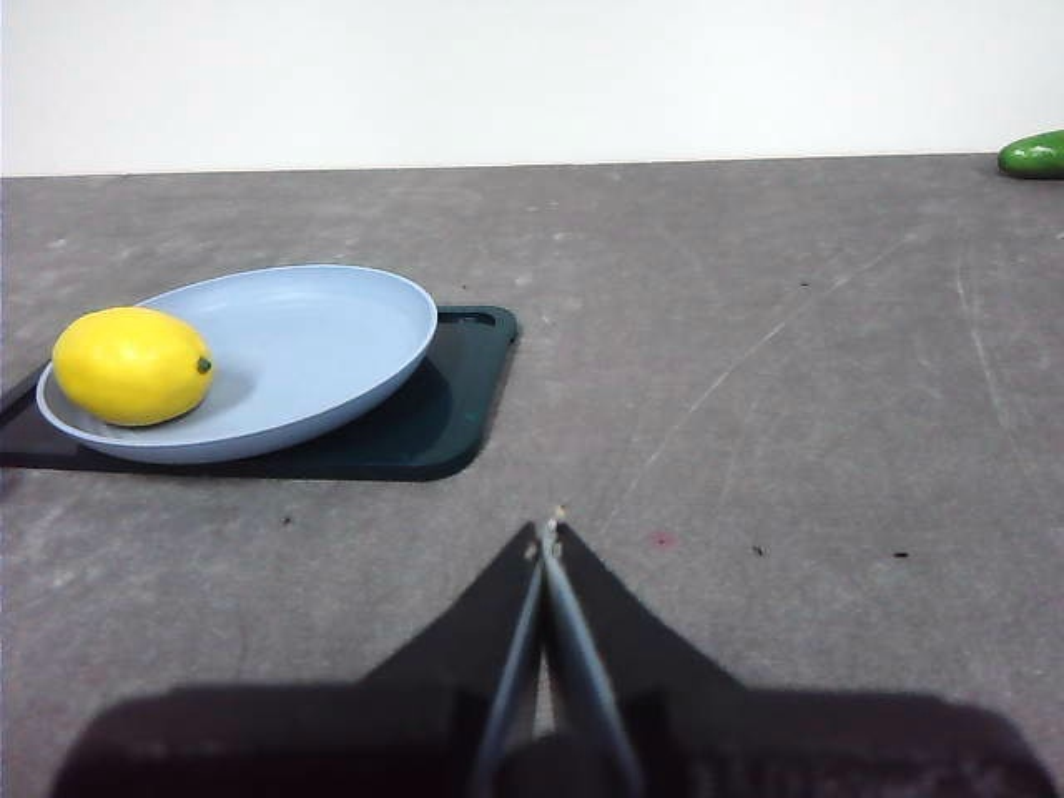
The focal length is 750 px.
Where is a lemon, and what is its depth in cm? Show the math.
Position in the image: (127, 364)
Edges: (127, 308), (137, 424)
Span in pixels = sqrt((137 - 127)**2 + (424 - 308)**2) = 116 px
Actual span ~ 5.6 cm
Distance from the camera = focal length * actual span / span in pixels = 750 * 5.6 / 116 = 36.2 cm
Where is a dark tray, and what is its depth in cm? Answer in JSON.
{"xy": [426, 433], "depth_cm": 36.3}
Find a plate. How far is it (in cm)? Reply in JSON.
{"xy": [316, 341], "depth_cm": 43.6}
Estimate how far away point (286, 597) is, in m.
0.29
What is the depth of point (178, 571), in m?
0.30
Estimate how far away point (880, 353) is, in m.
0.41
